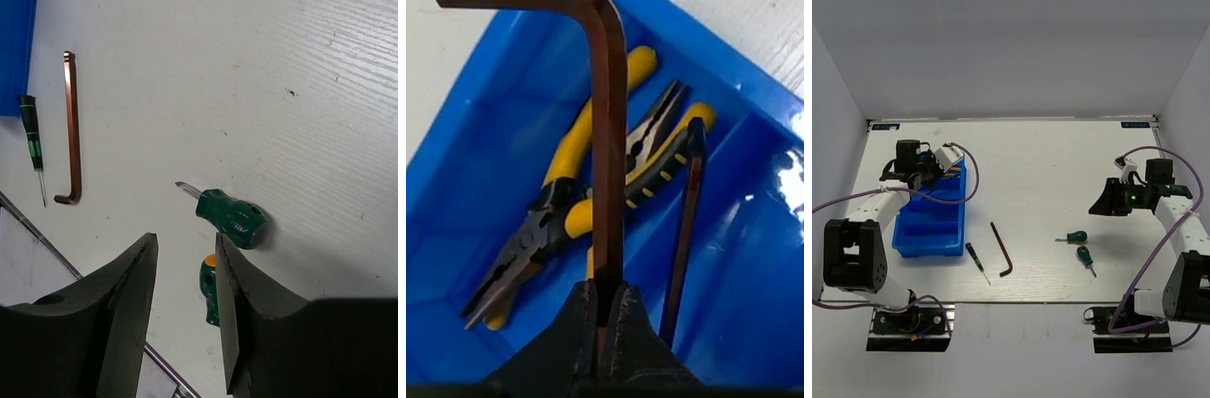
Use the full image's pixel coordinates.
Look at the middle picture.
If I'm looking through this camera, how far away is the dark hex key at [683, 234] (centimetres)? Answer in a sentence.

The camera is separated from the dark hex key at [683, 234] by 19.5 centimetres.

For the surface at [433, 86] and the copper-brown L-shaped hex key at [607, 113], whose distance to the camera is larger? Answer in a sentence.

Checking the surface at [433, 86] against the copper-brown L-shaped hex key at [607, 113], the farther from the camera turns out to be the surface at [433, 86].

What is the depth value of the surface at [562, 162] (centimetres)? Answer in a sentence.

The surface at [562, 162] has a depth from the camera of 25.4 centimetres.

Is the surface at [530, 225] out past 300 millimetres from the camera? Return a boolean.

False

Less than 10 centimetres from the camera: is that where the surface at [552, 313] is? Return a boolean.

False

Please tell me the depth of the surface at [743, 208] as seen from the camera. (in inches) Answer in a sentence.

Relative to the camera, the surface at [743, 208] sits at a depth of 9.3 inches.

